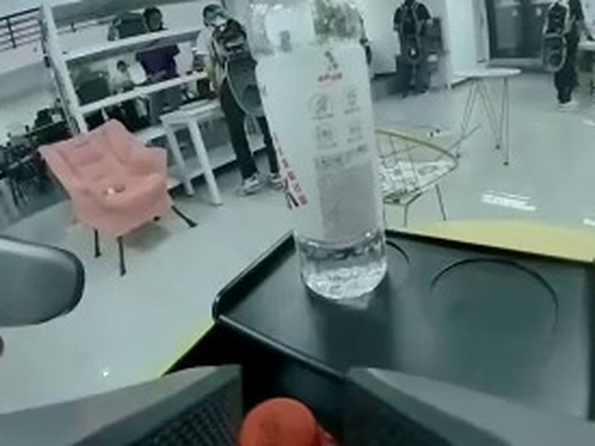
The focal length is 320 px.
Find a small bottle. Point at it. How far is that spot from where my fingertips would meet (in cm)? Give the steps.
Where the fingertips would meet: pixel (268, 364), depth ≈ 10.7 cm
Small bottle: pixel (308, 46), depth ≈ 15.5 cm
Ahead = object depth - fingertip depth = 15.5 - 10.7 = 4.8 cm
Right of the fingertips ≈ 1.7 cm
Down from the fingertips ≈ -13.6 cm
Total distance = sqrt(ahead^2 + right^2 + down^2) = sqrt(4.8^2 + 1.7^2 + (-13.6)^2) = 14.5 cm
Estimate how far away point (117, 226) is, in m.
1.945
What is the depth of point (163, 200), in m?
2.182
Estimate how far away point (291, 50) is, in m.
0.159
